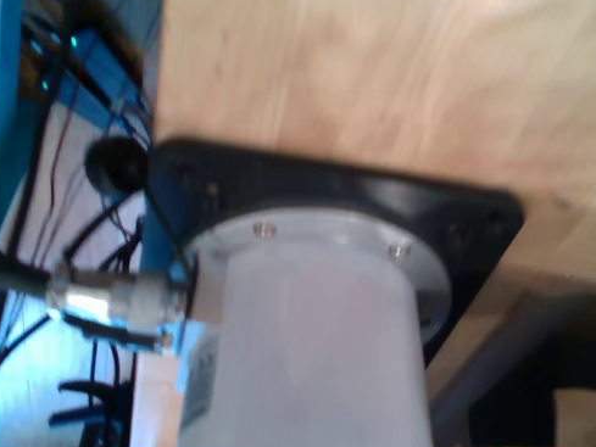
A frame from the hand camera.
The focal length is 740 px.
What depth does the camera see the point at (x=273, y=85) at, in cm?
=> 25.8 cm
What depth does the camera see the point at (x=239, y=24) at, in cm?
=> 24.2 cm
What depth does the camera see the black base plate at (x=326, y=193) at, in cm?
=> 28.7 cm
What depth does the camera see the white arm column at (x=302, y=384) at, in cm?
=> 24.7 cm
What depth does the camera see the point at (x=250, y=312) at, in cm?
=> 27.4 cm
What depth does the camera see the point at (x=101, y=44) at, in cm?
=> 121.7 cm
